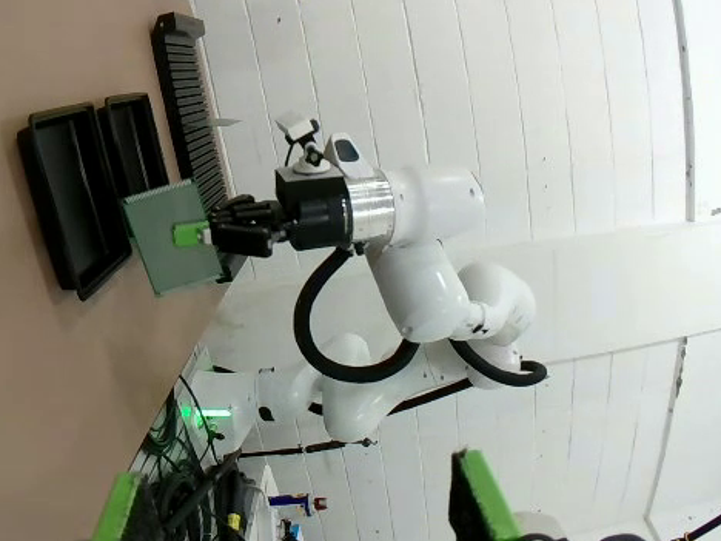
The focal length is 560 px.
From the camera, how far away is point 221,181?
41.81 inches

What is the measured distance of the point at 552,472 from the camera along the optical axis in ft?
8.44

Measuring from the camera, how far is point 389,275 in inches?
25.38

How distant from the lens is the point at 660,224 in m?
2.13

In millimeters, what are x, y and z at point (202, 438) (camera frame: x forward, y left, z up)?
(1101, 330, -353)

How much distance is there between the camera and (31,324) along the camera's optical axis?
1.454 ft

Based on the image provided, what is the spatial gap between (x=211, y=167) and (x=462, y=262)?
1.40m

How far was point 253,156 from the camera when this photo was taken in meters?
2.10

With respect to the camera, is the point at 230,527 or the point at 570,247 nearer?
the point at 230,527

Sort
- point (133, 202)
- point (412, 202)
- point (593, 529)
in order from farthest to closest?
point (593, 529)
point (412, 202)
point (133, 202)

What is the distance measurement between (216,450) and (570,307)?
5.268 feet

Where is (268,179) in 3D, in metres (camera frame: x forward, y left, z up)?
(2.126, 0.353, 0.356)

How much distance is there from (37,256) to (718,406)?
299.9cm

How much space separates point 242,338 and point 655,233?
5.850ft

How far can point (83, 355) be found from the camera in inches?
20.80

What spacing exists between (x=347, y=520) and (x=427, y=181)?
250.0cm

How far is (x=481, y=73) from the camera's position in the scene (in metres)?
1.98

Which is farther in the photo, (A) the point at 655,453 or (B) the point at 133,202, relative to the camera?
(A) the point at 655,453

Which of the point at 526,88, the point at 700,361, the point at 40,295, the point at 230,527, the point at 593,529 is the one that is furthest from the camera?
the point at 593,529

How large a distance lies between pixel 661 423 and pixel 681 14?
1.91 meters

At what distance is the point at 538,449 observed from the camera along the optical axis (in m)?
2.52

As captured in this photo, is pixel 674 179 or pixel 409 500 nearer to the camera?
pixel 674 179

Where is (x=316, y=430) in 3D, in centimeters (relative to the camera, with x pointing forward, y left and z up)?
(235.8, 18.7, -70.0)
